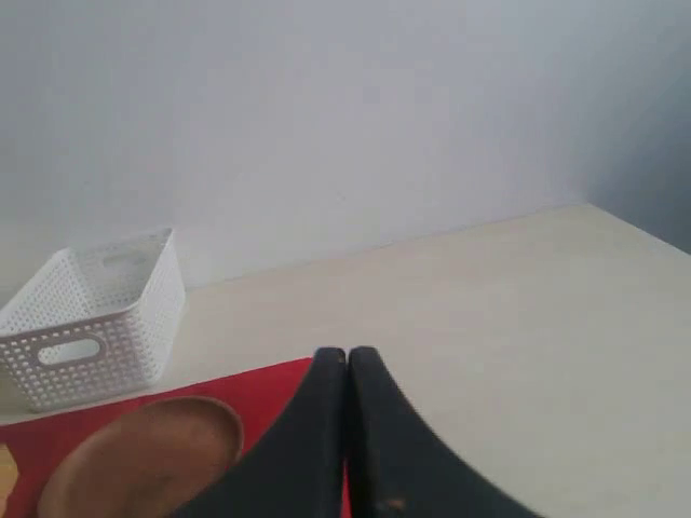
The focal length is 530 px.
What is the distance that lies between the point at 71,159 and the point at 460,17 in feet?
1.578

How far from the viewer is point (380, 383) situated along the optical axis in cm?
9.7

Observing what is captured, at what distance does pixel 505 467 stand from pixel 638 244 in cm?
37.5

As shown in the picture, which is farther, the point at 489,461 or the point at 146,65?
the point at 146,65

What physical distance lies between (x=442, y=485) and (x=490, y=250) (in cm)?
61.6

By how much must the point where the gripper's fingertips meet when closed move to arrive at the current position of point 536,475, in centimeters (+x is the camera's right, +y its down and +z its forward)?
(12.6, 12.4, 23.1)

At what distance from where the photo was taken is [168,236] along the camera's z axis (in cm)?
66.5

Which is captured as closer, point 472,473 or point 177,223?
point 472,473

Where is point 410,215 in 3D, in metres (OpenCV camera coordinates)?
(0.090, -0.030, 0.712)

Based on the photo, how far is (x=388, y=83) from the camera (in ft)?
2.085

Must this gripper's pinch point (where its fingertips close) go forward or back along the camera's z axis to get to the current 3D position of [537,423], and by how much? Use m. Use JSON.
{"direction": "forward", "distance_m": 0.272}

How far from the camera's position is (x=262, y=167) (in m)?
0.661

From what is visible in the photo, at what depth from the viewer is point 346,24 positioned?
1.974 ft

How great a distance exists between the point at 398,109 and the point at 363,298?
235 millimetres

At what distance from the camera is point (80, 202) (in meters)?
0.652

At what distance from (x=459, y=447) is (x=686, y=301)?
0.281 meters

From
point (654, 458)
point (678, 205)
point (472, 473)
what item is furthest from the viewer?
point (678, 205)

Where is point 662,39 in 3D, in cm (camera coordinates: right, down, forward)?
(39.3, -24.5, 66.2)

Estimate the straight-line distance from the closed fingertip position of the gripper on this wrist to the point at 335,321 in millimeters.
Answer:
448

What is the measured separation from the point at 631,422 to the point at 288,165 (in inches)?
17.76

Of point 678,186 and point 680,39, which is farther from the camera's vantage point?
point 678,186

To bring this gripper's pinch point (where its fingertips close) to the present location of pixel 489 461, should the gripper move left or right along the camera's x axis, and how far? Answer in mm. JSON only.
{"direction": "right", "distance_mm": 101}

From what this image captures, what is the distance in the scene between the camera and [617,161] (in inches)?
28.53

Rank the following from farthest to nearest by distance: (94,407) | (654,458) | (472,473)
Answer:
(94,407)
(654,458)
(472,473)

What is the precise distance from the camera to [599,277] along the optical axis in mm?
563

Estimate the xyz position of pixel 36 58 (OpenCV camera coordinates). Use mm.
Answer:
(-334, -195, 584)

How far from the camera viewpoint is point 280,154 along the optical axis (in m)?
0.657
